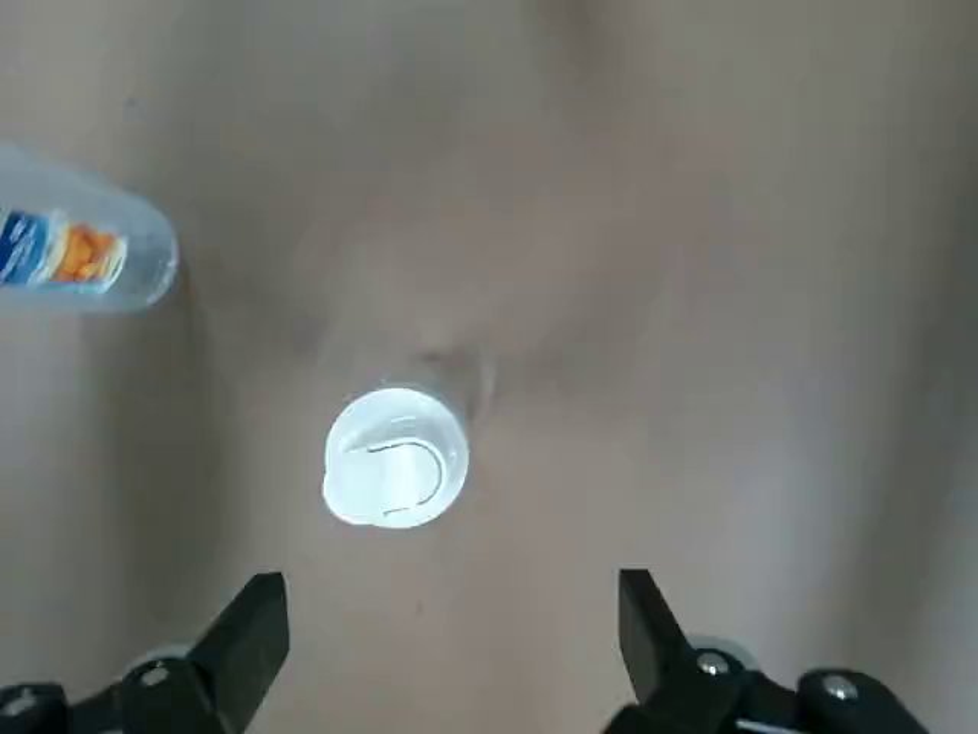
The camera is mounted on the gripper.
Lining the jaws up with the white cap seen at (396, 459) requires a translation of 0.026 m left and 0.014 m up.
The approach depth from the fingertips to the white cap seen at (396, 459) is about 0.064 m.
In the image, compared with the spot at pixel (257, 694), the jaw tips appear higher.
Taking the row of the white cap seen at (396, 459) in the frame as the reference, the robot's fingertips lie below it.
